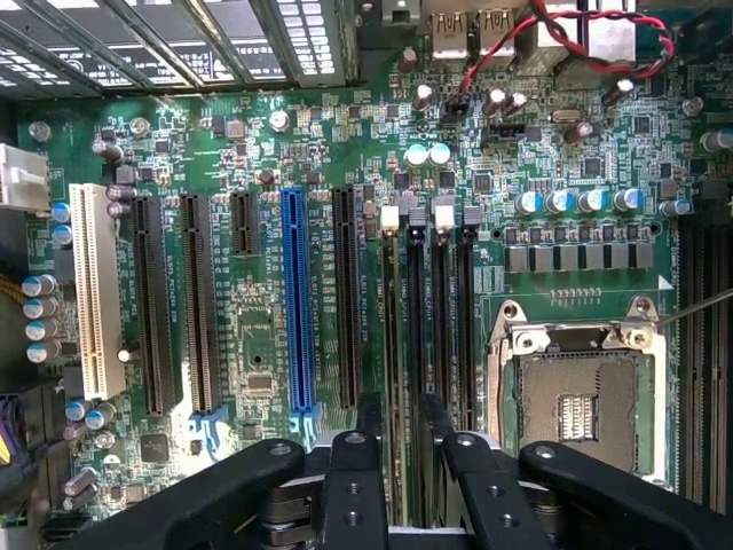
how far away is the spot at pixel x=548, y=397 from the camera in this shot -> 19.2cm
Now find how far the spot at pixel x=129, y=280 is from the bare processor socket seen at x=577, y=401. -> 19.9cm
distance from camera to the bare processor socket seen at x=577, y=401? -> 19.2cm
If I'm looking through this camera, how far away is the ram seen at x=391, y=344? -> 19.1cm
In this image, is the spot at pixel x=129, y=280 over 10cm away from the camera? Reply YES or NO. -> YES
